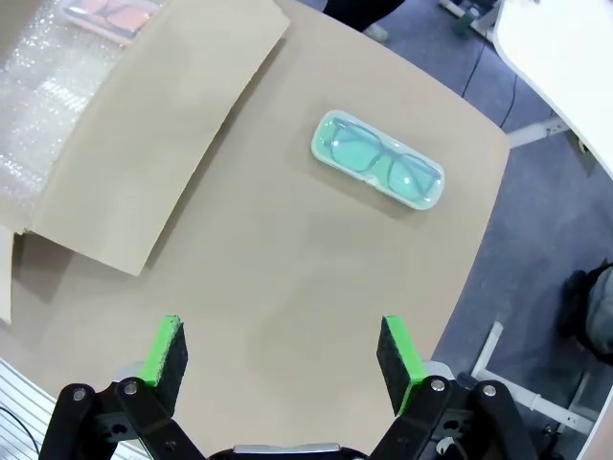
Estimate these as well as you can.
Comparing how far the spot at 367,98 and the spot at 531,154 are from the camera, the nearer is the spot at 367,98.
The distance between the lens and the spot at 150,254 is 0.35m.
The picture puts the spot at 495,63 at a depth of 1.49m.
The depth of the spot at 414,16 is 1.40m.
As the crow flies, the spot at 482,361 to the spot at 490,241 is 0.55m.
